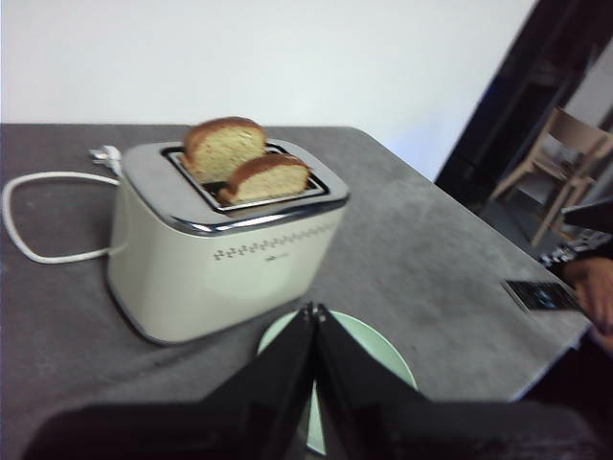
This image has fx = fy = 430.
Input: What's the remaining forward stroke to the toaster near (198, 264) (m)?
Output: 0.256 metres.
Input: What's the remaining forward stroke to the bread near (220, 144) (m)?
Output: 0.353 metres.
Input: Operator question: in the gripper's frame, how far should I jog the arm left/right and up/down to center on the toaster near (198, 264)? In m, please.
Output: Left: 0.108 metres and down: 0.101 metres.
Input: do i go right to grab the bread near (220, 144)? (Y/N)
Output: N.
